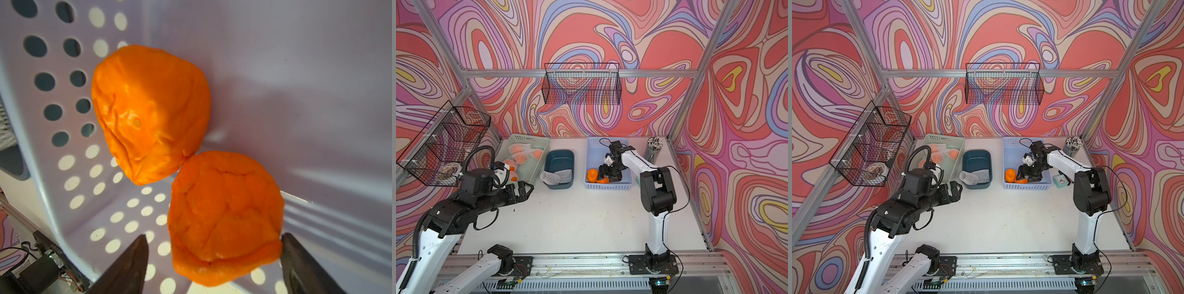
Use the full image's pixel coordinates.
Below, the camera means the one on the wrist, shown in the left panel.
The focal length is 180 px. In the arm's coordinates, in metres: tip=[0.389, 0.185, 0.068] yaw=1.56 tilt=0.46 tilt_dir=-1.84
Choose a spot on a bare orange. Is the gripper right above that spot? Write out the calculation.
Bare orange: pixel (223, 217)
Going straight down, the gripper lands at: (217, 244)
Gap right in the image ~ 0.004 m
Gap up in the image ~ 0.018 m
Image right, in the arm's axes = (cos(yaw), sin(yaw)) = (cos(1.56), sin(1.56)) = (0.011, 1.000)
Image up, in the arm's axes = (-sin(yaw), cos(yaw)) = (-1.000, 0.011)
Move = gap right * image right + gap up * image up = 0.004 * (0.011, 1.000) + 0.018 * (-1.000, 0.011) = (-0.018, 0.004) m
Goal = tip + move = (0.389, 0.185) + (-0.018, 0.004) = (0.371, 0.189) m
Length of the move = sqrt((-0.018)**2 + 0.004**2) = 0.018 m
Lined up (within 0.02 m)? 0.018 < 0.02, so yes
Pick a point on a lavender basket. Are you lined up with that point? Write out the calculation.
Lavender basket: pixel (361, 88)
Going straight down, the gripper lands at: (217, 244)
Gap right in the image ~ 0.054 m
Gap up in the image ~ 0.071 m
Image right, in the arm's axes = (cos(yaw), sin(yaw)) = (cos(1.56), sin(1.56)) = (0.011, 1.000)
Image up, in the arm's axes = (-sin(yaw), cos(yaw)) = (-1.000, 0.011)
Move = gap right * image right + gap up * image up = 0.054 * (0.011, 1.000) + 0.071 * (-1.000, 0.011) = (-0.070, 0.055) m
Goal = tip + move = (0.389, 0.185) + (-0.070, 0.055) = (0.319, 0.240) m
Length of the move = sqrt((-0.070)**2 + 0.055**2) = 0.089 m
Lined up (within 0.02 m)? 0.089 >= 0.02, so no
